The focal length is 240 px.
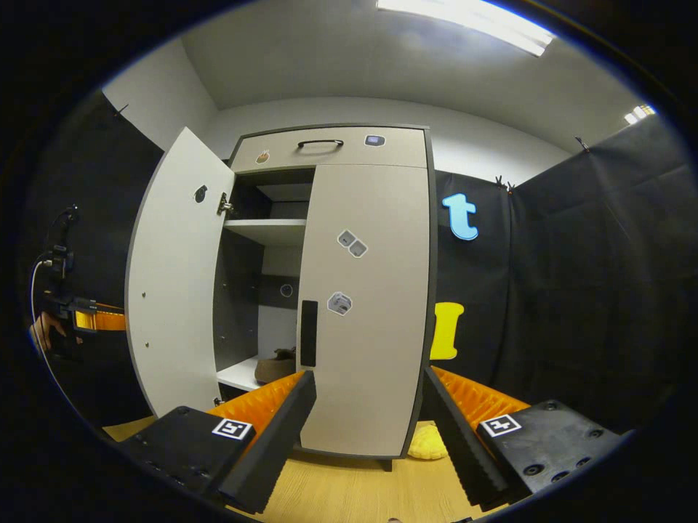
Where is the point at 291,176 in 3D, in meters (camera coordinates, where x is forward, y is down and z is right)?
(0.564, -0.254, -0.156)

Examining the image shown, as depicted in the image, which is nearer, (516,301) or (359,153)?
(359,153)

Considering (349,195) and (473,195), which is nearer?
(349,195)

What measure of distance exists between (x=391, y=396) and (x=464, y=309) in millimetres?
753

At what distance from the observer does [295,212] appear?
2.623 feet

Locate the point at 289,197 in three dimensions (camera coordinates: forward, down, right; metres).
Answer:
(0.766, -0.252, -0.209)

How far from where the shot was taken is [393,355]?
1.322 feet

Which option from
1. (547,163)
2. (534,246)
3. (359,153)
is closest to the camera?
(359,153)

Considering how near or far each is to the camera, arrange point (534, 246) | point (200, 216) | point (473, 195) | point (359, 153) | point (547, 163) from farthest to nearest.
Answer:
point (547, 163) → point (473, 195) → point (534, 246) → point (359, 153) → point (200, 216)

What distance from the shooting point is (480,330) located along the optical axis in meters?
0.956

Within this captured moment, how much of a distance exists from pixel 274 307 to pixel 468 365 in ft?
3.142

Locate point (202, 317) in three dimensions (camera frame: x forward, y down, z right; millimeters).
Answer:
(449, 143, -345)

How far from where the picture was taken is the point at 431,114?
1.353 meters

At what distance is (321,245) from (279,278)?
0.378 meters

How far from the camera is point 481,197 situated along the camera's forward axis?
1.079 metres

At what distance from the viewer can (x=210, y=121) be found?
1421mm

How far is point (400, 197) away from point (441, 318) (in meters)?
0.758

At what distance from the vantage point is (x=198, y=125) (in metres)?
1.281

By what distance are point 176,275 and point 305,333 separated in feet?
0.971

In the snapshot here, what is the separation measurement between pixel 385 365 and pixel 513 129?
7.328 ft

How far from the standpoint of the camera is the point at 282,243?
2.451 feet

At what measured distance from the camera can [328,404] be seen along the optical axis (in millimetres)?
398

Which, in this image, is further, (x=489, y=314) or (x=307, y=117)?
(x=307, y=117)
